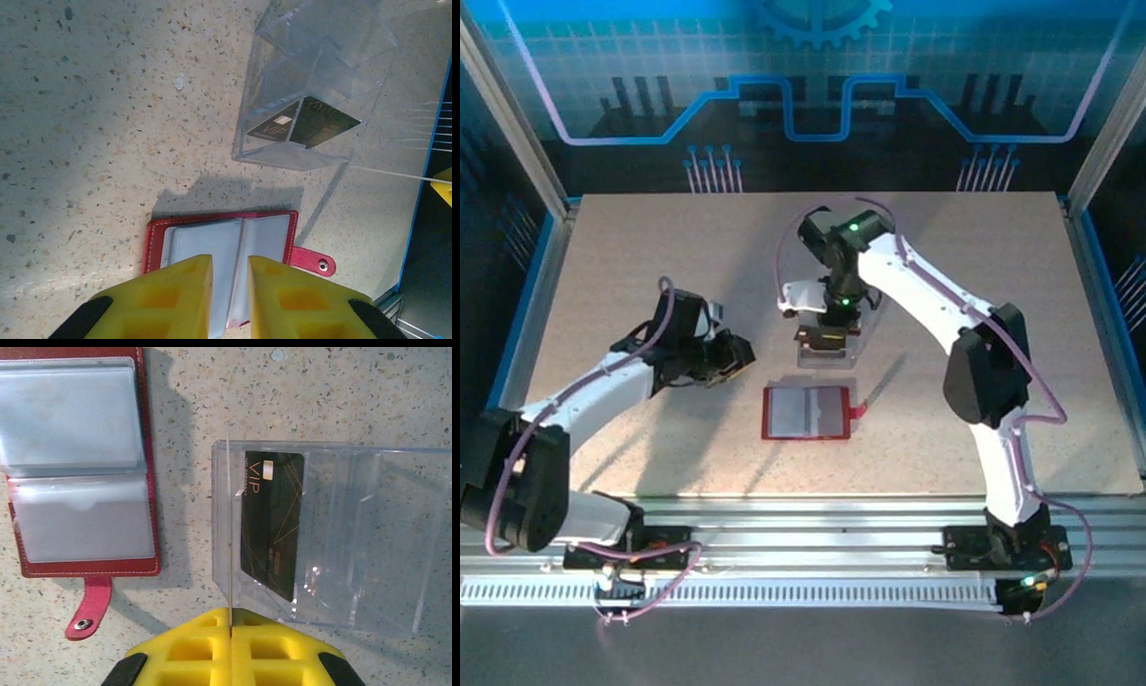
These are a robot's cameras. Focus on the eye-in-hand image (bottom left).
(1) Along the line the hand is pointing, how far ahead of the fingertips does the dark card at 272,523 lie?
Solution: 7.6 cm ahead.
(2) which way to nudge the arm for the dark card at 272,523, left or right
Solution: Easy: right.
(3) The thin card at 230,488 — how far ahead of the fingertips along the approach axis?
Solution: Looks like 11.5 cm.
